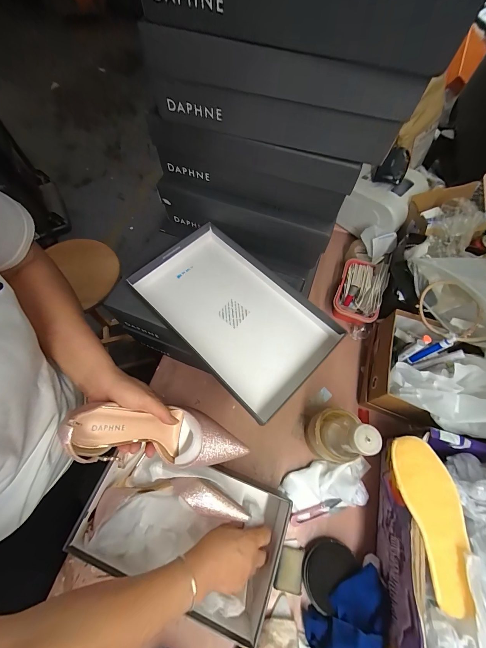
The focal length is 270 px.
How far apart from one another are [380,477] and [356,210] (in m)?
0.618

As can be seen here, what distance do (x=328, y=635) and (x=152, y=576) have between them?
0.283 meters

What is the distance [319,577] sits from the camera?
43.4cm

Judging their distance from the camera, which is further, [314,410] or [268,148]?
[314,410]

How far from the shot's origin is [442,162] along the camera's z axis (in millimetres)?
878

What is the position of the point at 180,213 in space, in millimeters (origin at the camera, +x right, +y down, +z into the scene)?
(-115, -205, 485)

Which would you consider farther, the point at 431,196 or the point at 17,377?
the point at 431,196

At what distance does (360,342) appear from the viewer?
0.636 m

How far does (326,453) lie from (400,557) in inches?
6.22

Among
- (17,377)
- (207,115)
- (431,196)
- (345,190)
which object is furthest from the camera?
(431,196)

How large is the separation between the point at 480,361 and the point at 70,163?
7.544 ft

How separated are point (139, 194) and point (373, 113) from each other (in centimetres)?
171.5

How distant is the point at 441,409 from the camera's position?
0.417 meters

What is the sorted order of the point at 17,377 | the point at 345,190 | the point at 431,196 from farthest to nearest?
1. the point at 431,196
2. the point at 345,190
3. the point at 17,377

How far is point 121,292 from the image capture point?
0.442 metres

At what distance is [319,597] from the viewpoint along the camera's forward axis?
0.419 metres

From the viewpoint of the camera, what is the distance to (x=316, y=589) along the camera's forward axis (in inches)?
16.79

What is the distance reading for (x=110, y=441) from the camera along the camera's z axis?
34.2 centimetres

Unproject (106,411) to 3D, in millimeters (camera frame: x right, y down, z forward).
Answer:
(-179, 113, 347)

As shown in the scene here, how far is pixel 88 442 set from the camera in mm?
330

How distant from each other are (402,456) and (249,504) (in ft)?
0.859

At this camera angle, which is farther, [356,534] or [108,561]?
[356,534]

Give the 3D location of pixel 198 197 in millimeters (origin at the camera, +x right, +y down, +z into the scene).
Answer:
(-75, -212, 440)
